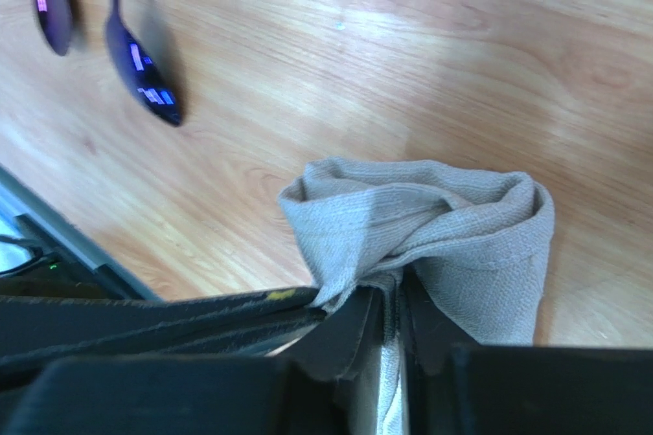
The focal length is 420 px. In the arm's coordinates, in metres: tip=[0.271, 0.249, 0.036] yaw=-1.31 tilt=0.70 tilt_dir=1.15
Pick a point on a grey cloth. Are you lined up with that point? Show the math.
Grey cloth: pixel (382, 215)
Going straight down, the gripper lands at: (419, 253)
Error right in the image ≈ 0.012 m, after correcting for the viewing angle (in raw pixels, the point is left of the landing spot)
Error up in the image ≈ 0.036 m
Image right, in the arm's axes = (cos(yaw), sin(yaw)) = (cos(-1.31), sin(-1.31)) = (0.258, -0.966)
Image up, in the arm's axes = (-sin(yaw), cos(yaw)) = (0.966, 0.258)
Move = error right · image right + error up · image up = 0.012 · (0.258, -0.966) + 0.036 · (0.966, 0.258) = (0.038, -0.002) m
Goal = tip + move = (0.271, 0.249) + (0.038, -0.002) = (0.309, 0.247) m
Length of the move = √(0.038² + (-0.002)²) = 0.038 m
Lined up (within 0.02 m)? 0.038 ≥ 0.02, so no
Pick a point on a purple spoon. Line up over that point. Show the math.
Purple spoon: pixel (134, 65)
Going straight down, the gripper lands at: (419, 253)
Error right in the image ≈ -0.147 m
Error up in the image ≈ 0.067 m
Image right, in the arm's axes = (cos(yaw), sin(yaw)) = (cos(-1.31), sin(-1.31)) = (0.258, -0.966)
Image up, in the arm's axes = (-sin(yaw), cos(yaw)) = (0.966, 0.258)
Move = error right · image right + error up · image up = -0.147 · (0.258, -0.966) + 0.067 · (0.966, 0.258) = (0.027, 0.159) m
Goal = tip + move = (0.271, 0.249) + (0.027, 0.159) = (0.298, 0.408) m
Length of the move = √(0.027² + 0.159²) = 0.161 m
Lined up before the move (within 0.02 m)? 0.161 ≥ 0.02, so no
